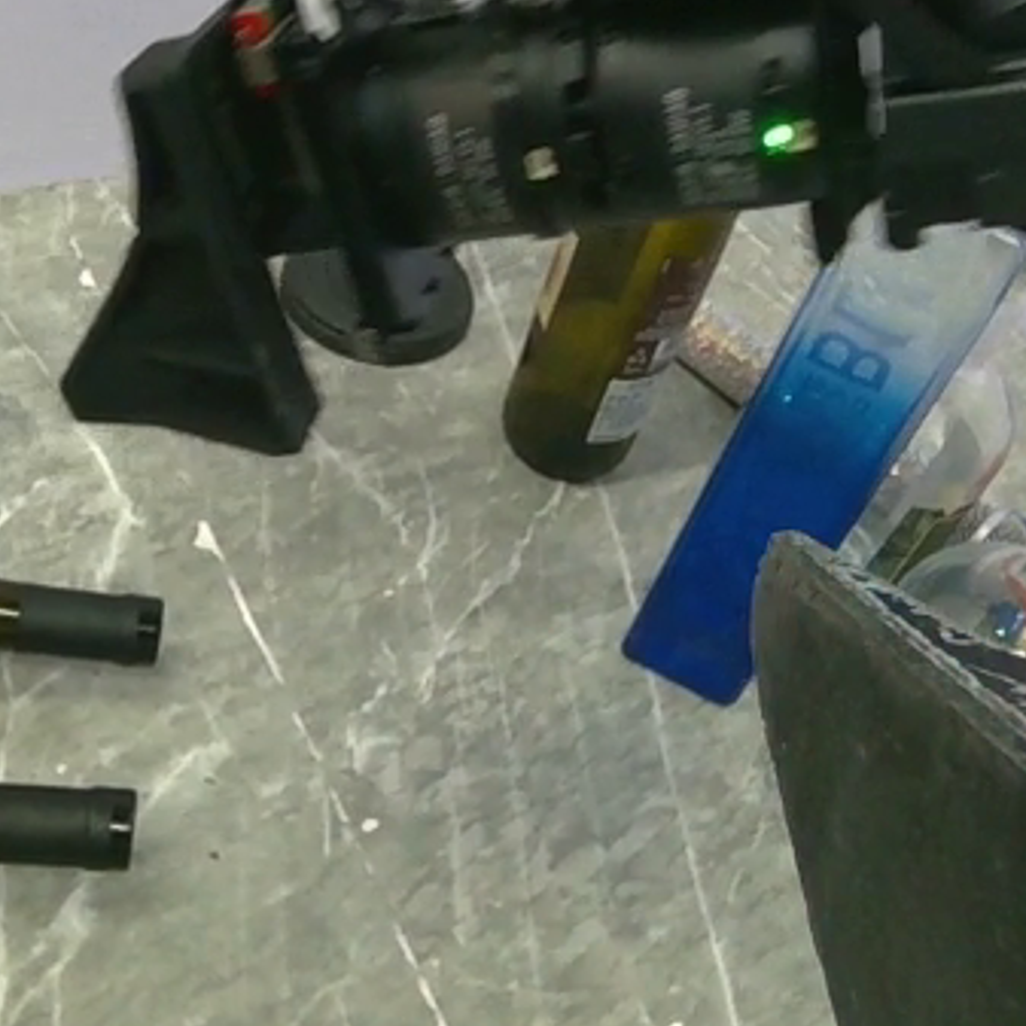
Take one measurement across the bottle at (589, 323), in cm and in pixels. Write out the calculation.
Real size ≈ 7.2 cm
Endpoints: (537, 300), (670, 359)
Apparent size = √((670 − 537)² + (359 − 300)²) = 145 px
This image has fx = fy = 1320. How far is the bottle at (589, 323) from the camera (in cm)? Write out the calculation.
Distance from the camera = focal length × real size ÷ apparent size = 1320 × 7.2 ÷ 145 = 65.5 cm
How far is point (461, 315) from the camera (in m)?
0.78
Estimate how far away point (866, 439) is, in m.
0.51
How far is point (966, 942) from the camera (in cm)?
9.8
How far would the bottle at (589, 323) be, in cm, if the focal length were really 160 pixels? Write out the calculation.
Distance from the camera = focal length × real size ÷ apparent size = 160 × 7.2 ÷ 145 = 7.9 cm
